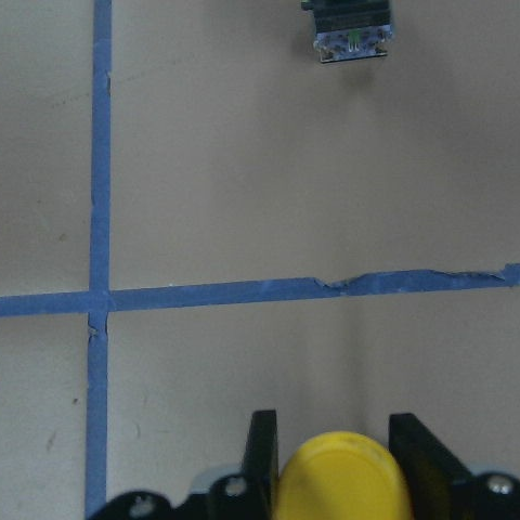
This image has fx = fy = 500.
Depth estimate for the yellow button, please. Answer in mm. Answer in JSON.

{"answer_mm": 137}

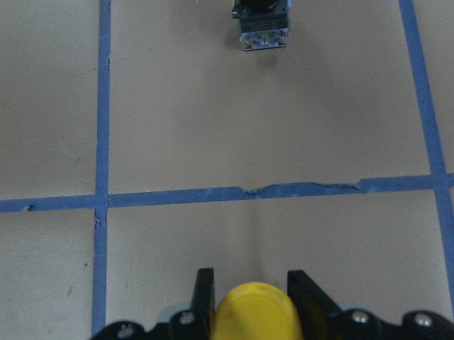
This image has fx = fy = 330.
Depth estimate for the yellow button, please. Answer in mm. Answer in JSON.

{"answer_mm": 138}

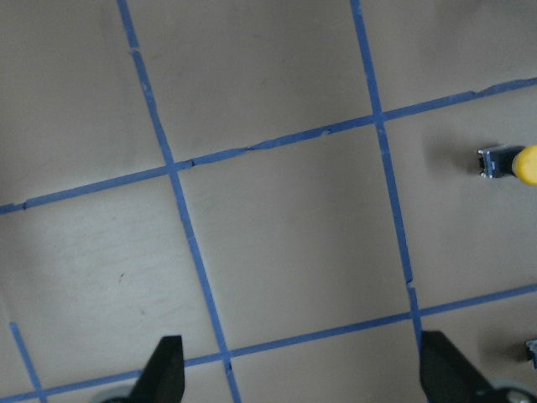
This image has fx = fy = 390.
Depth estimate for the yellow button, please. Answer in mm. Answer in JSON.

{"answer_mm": 358}

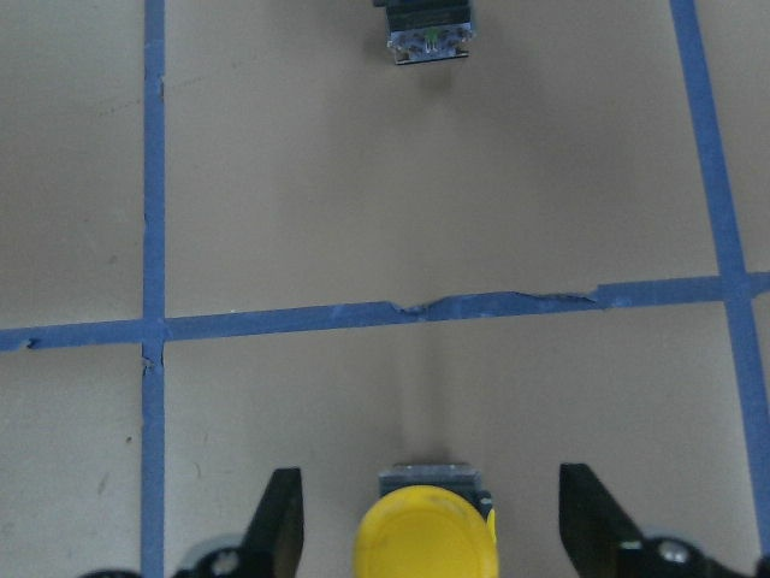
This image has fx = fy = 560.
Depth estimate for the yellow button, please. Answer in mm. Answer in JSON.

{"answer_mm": 140}

